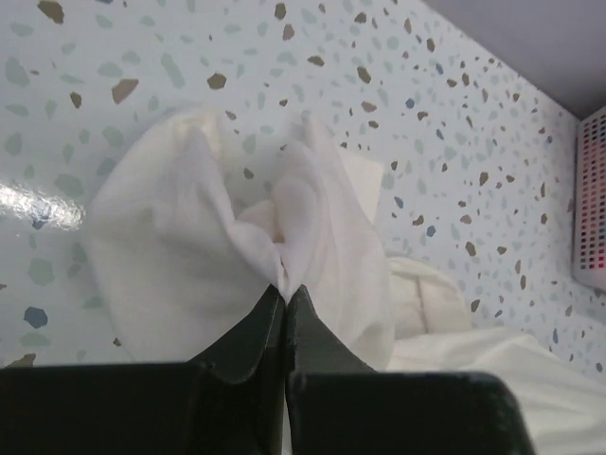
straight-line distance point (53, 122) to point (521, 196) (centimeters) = 56.3
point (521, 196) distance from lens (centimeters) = 53.1
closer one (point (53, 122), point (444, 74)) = point (53, 122)
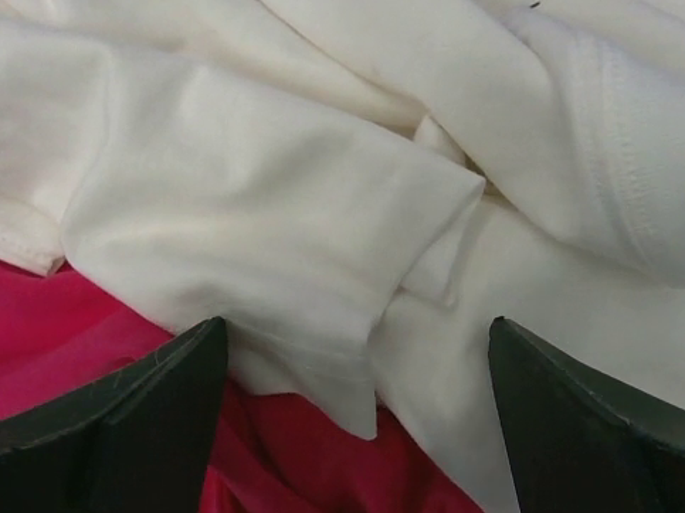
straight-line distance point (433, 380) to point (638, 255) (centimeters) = 6.0
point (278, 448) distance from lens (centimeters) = 14.7
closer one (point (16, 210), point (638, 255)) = point (638, 255)
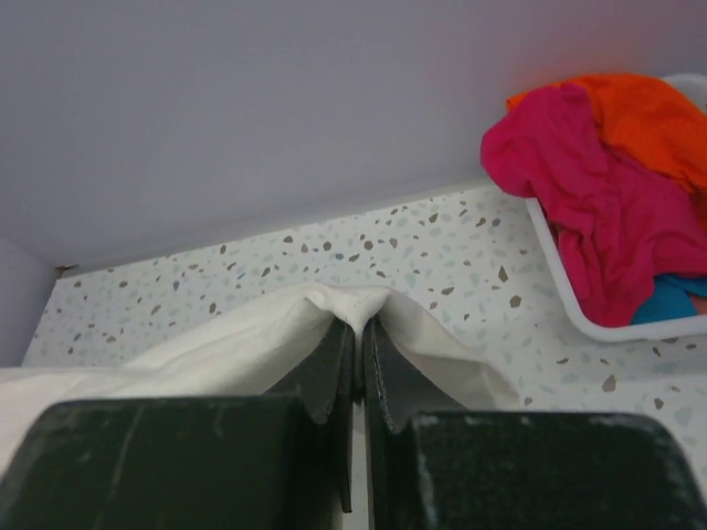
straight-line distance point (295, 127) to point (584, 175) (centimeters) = 38.6
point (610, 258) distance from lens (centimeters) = 45.9
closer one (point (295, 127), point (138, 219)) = point (295, 127)
